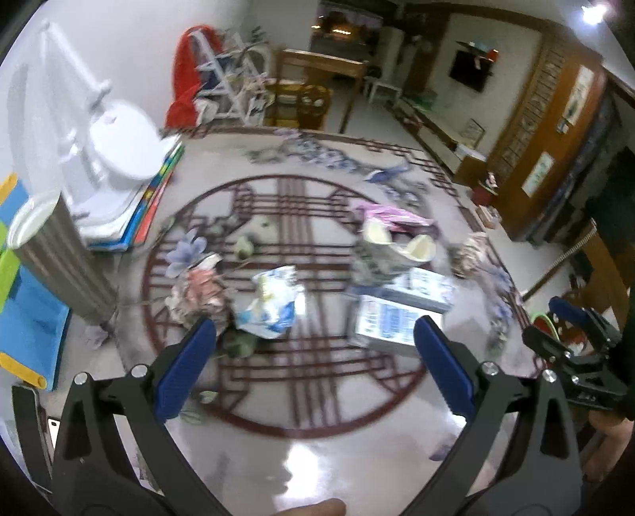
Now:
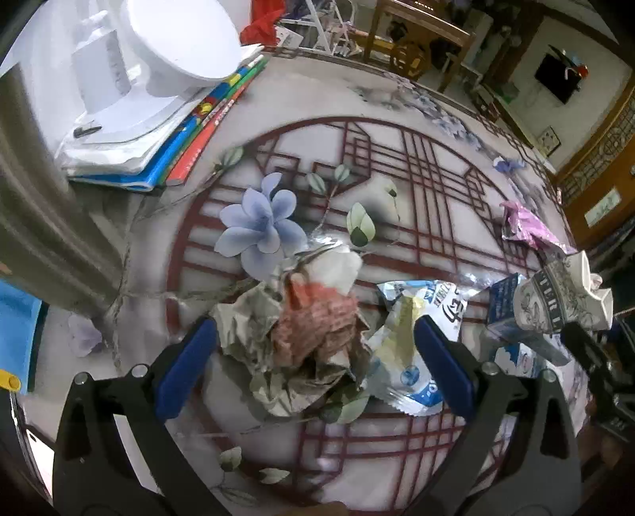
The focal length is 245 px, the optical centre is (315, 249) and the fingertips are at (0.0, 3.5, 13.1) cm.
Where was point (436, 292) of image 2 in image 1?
[279, 272]
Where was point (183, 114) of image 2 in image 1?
[137, 200]
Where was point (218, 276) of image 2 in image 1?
[169, 288]
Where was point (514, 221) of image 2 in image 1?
[366, 217]
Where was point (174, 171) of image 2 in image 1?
[137, 237]
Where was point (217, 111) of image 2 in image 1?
[156, 194]
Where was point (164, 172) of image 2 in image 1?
[131, 238]
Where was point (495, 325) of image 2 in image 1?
[347, 289]
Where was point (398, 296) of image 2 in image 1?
[258, 279]
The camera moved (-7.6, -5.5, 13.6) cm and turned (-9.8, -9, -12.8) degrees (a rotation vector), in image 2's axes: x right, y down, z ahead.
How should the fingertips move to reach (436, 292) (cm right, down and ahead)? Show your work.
In image 1: (279, 272)
Lens distortion: too large to triangulate
Depth by eye: about 14.2 cm
Right of the camera: about 7.8 cm
Down from the camera: about 2.8 cm
From the fingertips = (right, down, depth) - fingertips = (7.8, 2.8, 14.2) - (0.0, 3.5, 13.1) = (7.8, -0.7, 1.1) cm
Between the fingers? no
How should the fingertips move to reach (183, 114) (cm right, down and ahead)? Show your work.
In image 1: (137, 200)
Lens distortion: too large to triangulate
Depth by eye: about 17.3 cm
Right of the camera: about -12.0 cm
Down from the camera: about -12.2 cm
From the fingertips = (right, down, depth) - fingertips = (-12.0, -12.2, 17.3) - (0.0, 3.5, 13.1) = (-12.0, -15.7, 4.2) cm
Between the fingers? no
